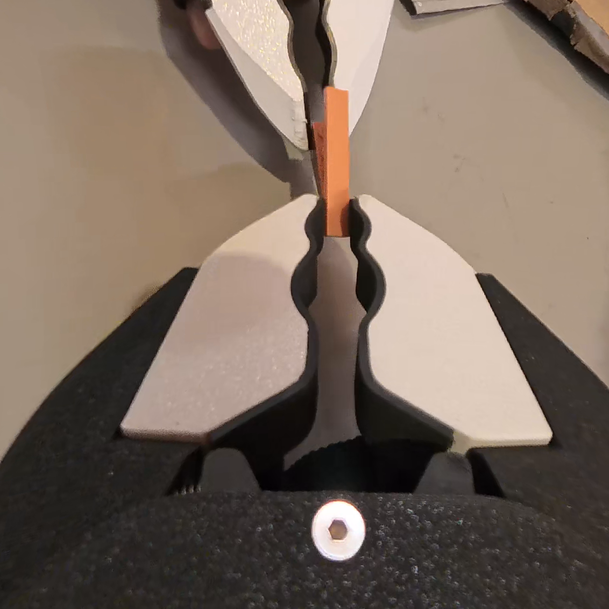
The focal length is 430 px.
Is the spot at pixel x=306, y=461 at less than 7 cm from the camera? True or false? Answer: False.
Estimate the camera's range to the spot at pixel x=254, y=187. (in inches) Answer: Depth: 7.5 in.
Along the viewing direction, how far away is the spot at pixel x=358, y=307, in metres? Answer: Looks like 0.183 m.
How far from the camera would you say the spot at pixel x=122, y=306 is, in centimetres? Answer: That's 17.6 cm.
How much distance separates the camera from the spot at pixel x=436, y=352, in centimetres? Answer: It's about 7.8 cm away.
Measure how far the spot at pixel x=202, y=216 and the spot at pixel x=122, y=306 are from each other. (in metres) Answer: About 0.047 m apart.
